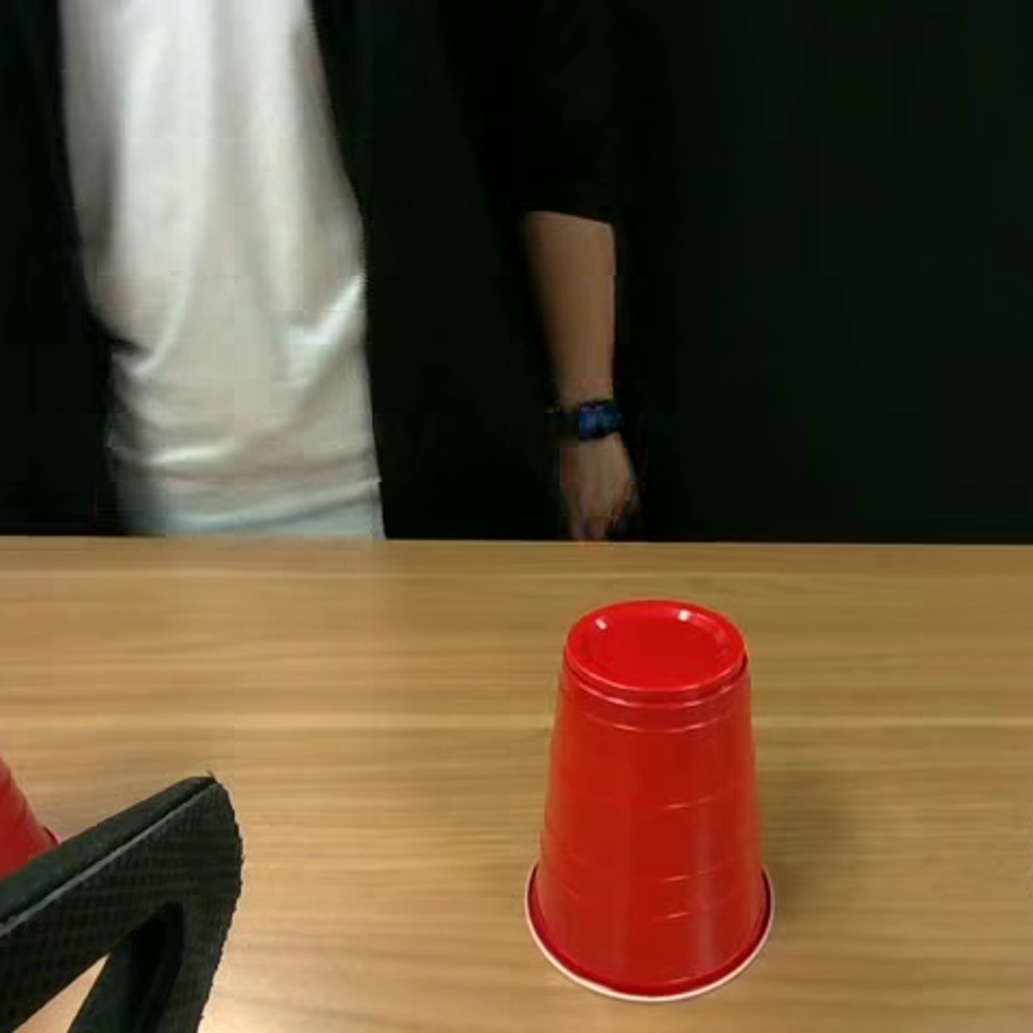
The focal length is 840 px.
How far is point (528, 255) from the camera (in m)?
0.677
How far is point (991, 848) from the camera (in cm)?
35.0
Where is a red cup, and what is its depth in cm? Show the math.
Pixel: (651, 894)
Opposite edges: (547, 800), (754, 800)
Apparent size = 754 - 547 = 207 px
Physical size: about 7.1 cm
Depth = focal length * physical size / apparent size = 840 * 7.1 / 207 = 28.8 cm
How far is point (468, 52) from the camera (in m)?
0.612
